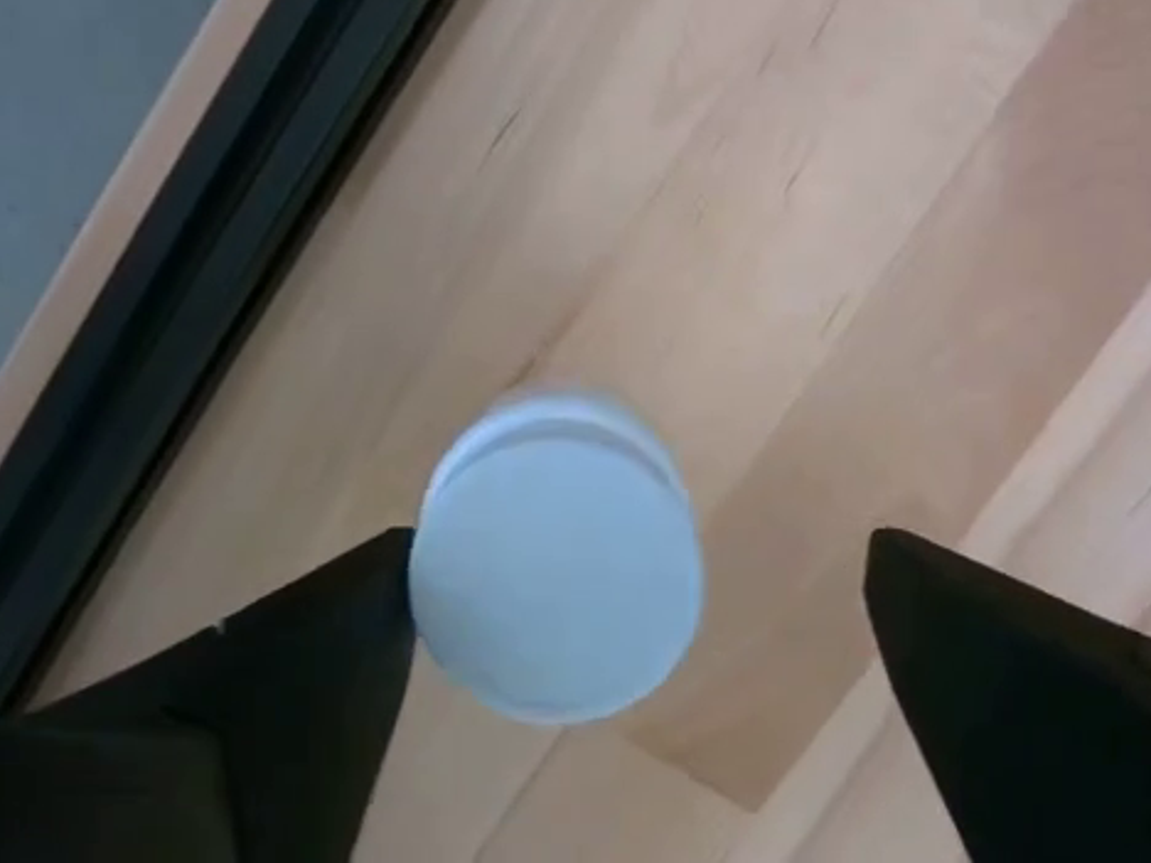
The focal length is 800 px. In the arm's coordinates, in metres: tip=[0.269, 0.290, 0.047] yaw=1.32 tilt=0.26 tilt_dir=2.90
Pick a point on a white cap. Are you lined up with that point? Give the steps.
White cap: pixel (557, 551)
Spot straight below the gripper: (651, 566)
Gap right in the picture ≈ -0.012 m
Gap up in the picture ≈ 0.007 m
Picture right, in the arm's axes = (cos(yaw), sin(yaw)) = (cos(1.32), sin(1.32)) = (0.248, 0.969)
Picture up, in the arm's axes = (-sin(yaw), cos(yaw)) = (-0.969, 0.248)
Move = gap right × picture right + gap up × picture up = -0.012 × (0.248, 0.969) + 0.007 × (-0.969, 0.248) = (-0.010, -0.010) m
Goal = tip + move = (0.269, 0.290) + (-0.010, -0.010) = (0.259, 0.280) m
Length of the move = √((-0.010)² + (-0.010)²) = 0.014 m
Lined up (within 0.02 m)? 0.014 < 0.02, so yes
